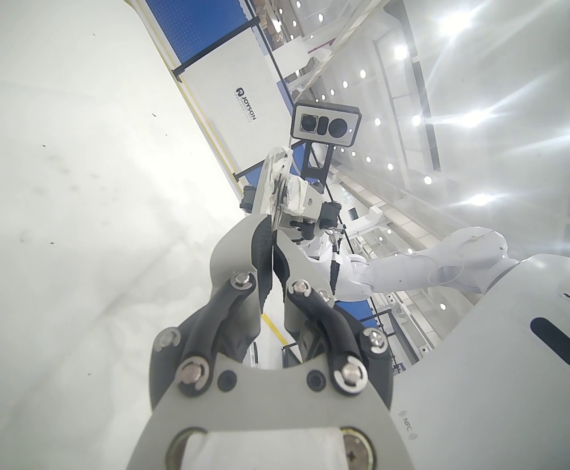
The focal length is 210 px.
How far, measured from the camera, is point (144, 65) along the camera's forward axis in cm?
41.2

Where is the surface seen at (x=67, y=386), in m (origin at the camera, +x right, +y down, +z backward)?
(-0.139, 0.101, -0.127)

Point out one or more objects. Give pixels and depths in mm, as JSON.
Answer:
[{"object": "key", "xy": [276, 206], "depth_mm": 129}, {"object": "table", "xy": [90, 177], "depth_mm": 204}]

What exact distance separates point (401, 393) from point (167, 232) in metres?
0.445

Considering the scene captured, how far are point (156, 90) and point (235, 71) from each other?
267.4 centimetres

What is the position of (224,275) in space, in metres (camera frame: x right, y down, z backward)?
(-0.024, 0.019, -0.097)

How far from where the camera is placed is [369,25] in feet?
13.800

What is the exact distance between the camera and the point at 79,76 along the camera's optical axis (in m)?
0.233

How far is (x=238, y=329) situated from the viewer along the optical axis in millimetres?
83

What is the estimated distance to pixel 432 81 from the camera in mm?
3684

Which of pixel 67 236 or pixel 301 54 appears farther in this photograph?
pixel 301 54

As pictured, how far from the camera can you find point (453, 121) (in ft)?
12.109

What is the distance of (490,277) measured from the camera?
38.7cm

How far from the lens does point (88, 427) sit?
12.8cm

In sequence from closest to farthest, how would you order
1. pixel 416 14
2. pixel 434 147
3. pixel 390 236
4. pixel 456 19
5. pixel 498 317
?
pixel 498 317 → pixel 456 19 → pixel 416 14 → pixel 434 147 → pixel 390 236

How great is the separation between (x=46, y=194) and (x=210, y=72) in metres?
3.091

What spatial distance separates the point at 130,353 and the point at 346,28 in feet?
20.713

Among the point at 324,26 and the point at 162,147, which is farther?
the point at 324,26
